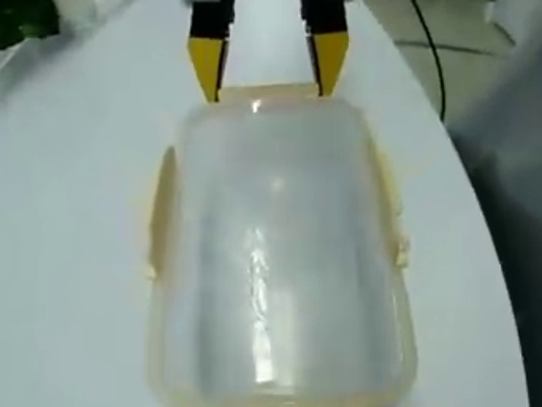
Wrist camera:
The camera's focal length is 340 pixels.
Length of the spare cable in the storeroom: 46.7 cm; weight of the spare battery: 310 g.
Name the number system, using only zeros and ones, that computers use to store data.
Binary
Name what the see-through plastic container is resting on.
On a white table
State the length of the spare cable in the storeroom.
The spare cable in the storeroom is 46.7 cm long.
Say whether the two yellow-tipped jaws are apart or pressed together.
The two jaws are apart.
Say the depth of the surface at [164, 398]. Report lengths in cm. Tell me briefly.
About 17.0cm.
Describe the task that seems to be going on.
Handling a clear plastic container with a gripper
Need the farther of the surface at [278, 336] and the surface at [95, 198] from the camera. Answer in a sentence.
It's the surface at [95, 198].
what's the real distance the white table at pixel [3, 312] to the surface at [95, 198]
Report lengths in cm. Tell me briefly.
Approximately 13.5cm.
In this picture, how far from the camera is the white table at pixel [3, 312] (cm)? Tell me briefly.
Roughly 21.5cm.
